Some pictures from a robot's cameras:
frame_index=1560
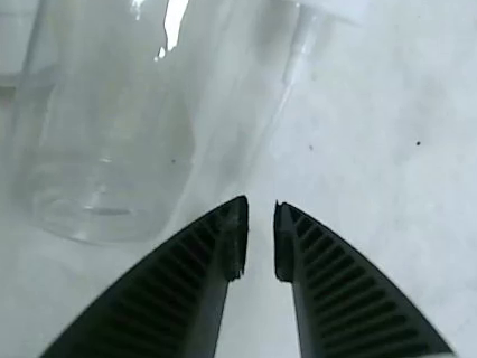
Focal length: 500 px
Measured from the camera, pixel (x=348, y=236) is 15.8 centimetres away.
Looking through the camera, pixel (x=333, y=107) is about 14.6 centimetres away.
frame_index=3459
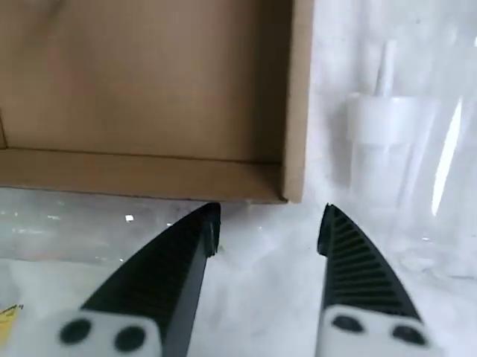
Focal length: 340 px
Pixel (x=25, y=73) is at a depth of 18.0 centimetres.
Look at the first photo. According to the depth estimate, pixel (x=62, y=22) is 14.5 centimetres from the camera.
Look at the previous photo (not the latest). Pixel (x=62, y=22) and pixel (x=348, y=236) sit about 10.5 centimetres from each other.
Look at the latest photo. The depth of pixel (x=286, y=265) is 17.1 centimetres.
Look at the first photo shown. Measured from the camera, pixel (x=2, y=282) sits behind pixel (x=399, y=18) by 3.5 centimetres.
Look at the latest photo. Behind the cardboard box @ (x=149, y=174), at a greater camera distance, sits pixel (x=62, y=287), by 4.7 centimetres.
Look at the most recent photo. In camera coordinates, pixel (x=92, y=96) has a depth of 17.5 centimetres.
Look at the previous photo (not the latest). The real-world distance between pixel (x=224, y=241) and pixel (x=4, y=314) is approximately 9.9 centimetres.
